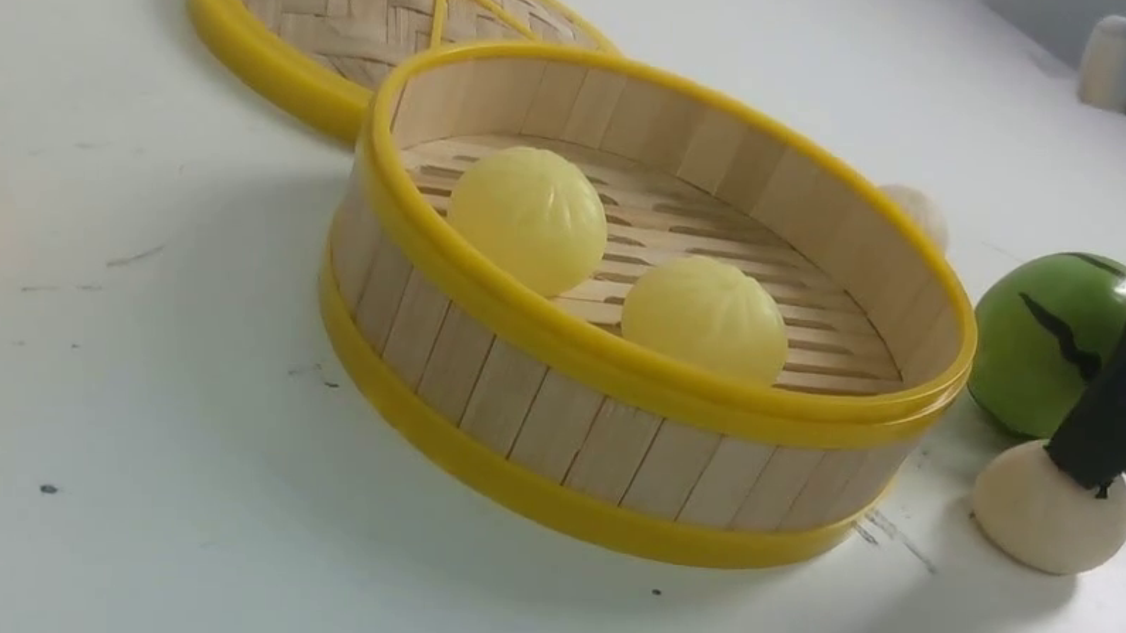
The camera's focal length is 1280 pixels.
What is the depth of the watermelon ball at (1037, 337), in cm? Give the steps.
Actual span ~ 7.0 cm
Edges: (986, 408), (1098, 257)
Apparent span = sqrt((1098 - 986)**2 + (408 - 257)**2) = 188 px
Depth = focal length * actual span / apparent span = 1280 * 7.0 / 188 = 47.7 cm
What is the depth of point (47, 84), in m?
0.488
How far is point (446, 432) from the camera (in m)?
0.389
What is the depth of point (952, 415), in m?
0.531
